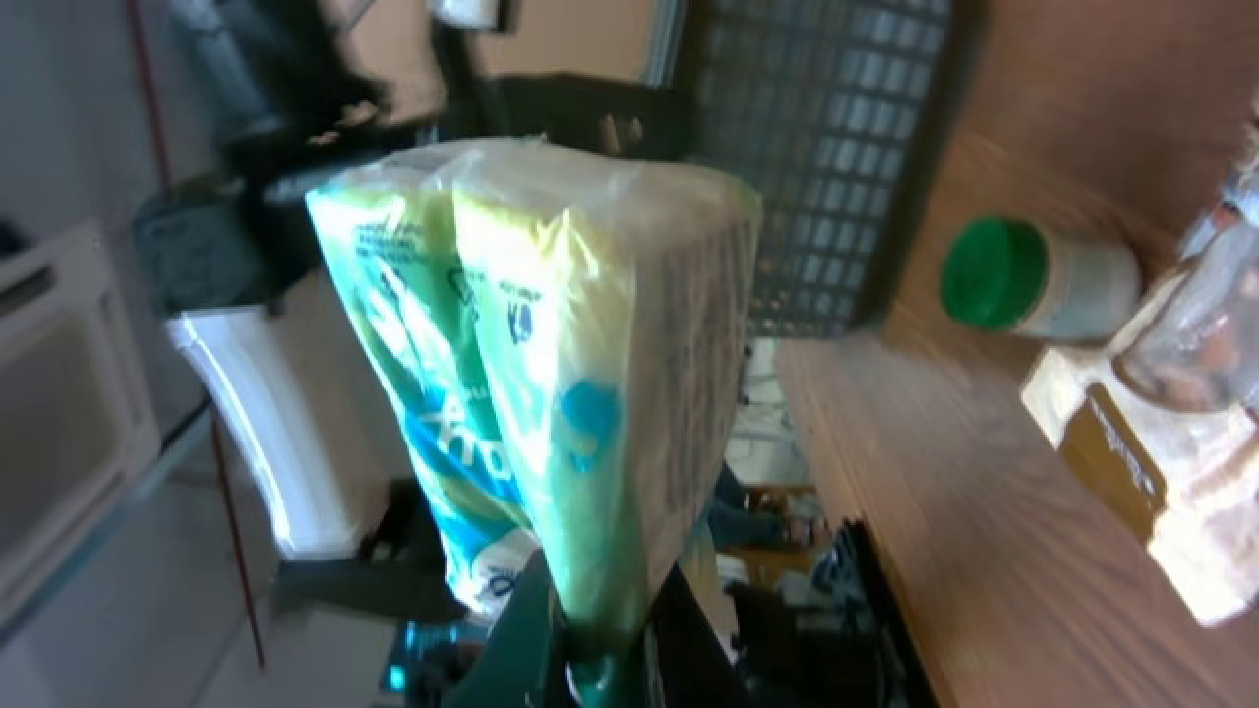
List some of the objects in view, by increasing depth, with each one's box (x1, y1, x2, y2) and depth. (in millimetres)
1. white brown package: [1021, 264, 1259, 625]; 288 mm
2. green lid jar: [940, 216, 1141, 340]; 351 mm
3. gray plastic basket: [655, 0, 962, 338]; 556 mm

